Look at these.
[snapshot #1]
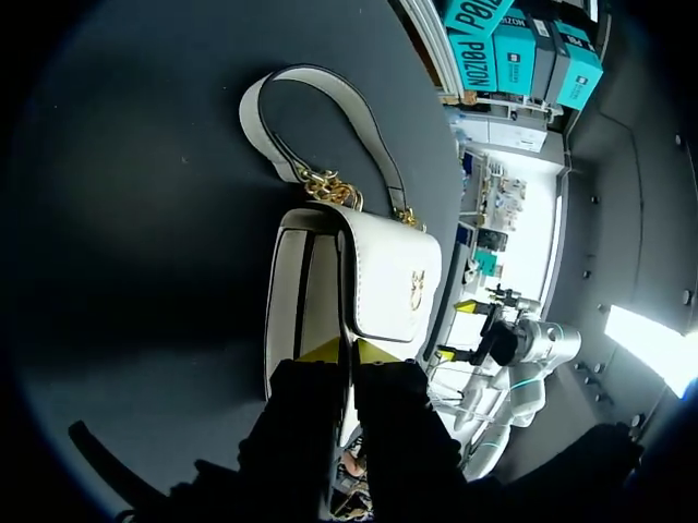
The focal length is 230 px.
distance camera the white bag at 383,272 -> By my estimate, the white bag at 383,272 is 0.13 metres from the camera.
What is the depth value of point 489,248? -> The camera is separated from point 489,248 by 4.43 metres.
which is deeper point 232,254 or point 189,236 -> Checking point 232,254 against point 189,236, the farther from the camera turns out to be point 232,254.
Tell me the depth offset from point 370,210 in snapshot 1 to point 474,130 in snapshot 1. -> The camera's distance to point 474,130 in snapshot 1 is greater than its distance to point 370,210 in snapshot 1 by 3.31 metres.
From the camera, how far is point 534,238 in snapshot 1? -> From where the picture was taken, point 534,238 in snapshot 1 is about 4.14 metres away.
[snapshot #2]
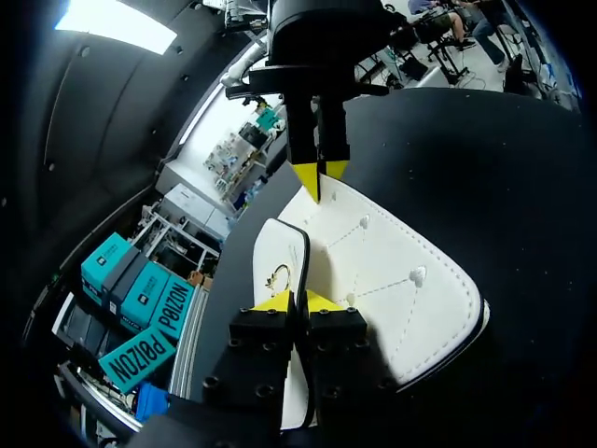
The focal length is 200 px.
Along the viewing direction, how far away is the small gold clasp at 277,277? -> In camera coordinates, the small gold clasp at 277,277 has a depth of 0.16 metres.
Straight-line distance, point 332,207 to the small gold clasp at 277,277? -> The real-world distance between point 332,207 and the small gold clasp at 277,277 is approximately 0.07 metres.
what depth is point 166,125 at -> Point 166,125 is at a depth of 4.14 metres.
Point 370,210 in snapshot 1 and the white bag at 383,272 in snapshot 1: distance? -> A string stretched from point 370,210 in snapshot 1 to the white bag at 383,272 in snapshot 1 would measure 0.09 metres.
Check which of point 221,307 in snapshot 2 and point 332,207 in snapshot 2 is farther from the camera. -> Between point 221,307 in snapshot 2 and point 332,207 in snapshot 2, the object deeper in the scene is point 221,307 in snapshot 2.
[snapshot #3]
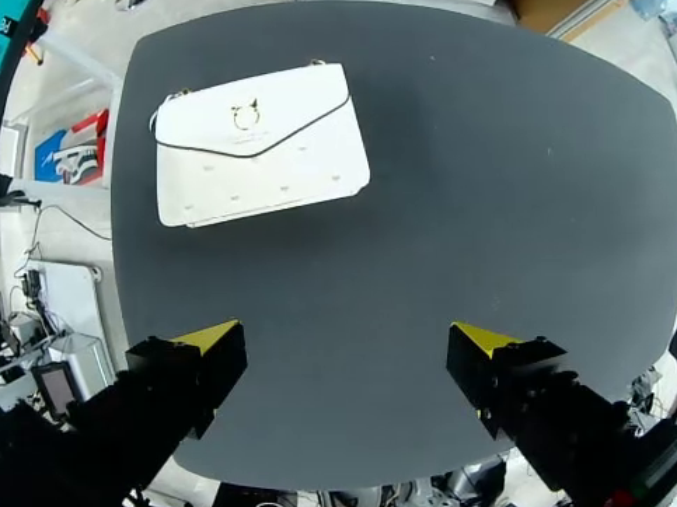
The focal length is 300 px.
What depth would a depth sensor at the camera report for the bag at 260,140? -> The bag at 260,140 lies at roughly 0.24 metres from the camera.
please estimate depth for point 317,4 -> Point 317,4 sits 0.28 metres from the camera.
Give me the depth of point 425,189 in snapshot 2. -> The depth of point 425,189 in snapshot 2 is 0.14 metres.
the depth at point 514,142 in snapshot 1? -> Point 514,142 in snapshot 1 sits 3.35 metres from the camera.
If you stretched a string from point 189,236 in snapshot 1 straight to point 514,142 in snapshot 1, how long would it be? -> The distance from point 189,236 in snapshot 1 to point 514,142 in snapshot 1 is 5.32 metres.
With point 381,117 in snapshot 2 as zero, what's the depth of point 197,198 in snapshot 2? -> The range offset of point 197,198 in snapshot 2 beyond point 381,117 in snapshot 2 is 4.53 metres.
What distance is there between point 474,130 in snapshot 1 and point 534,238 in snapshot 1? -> Measured point to point, point 474,130 in snapshot 1 and point 534,238 in snapshot 1 are 2.87 metres apart.
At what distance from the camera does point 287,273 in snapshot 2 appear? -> Seen from the camera, point 287,273 in snapshot 2 lies at a depth of 0.15 metres.
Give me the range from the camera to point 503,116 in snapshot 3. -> From the lens, point 503,116 in snapshot 3 is about 0.31 metres away.
